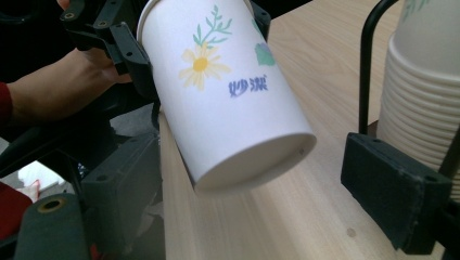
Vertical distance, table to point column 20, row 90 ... 0.105 metres
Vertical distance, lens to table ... 0.196 metres
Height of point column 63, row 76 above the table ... 0.104 metres
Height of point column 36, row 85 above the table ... 0.104 metres
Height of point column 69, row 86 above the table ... 0.090 metres
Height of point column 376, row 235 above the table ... 0.000 metres
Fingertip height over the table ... 0.113 metres
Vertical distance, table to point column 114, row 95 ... 0.031 metres
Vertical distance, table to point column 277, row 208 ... 0.000 metres
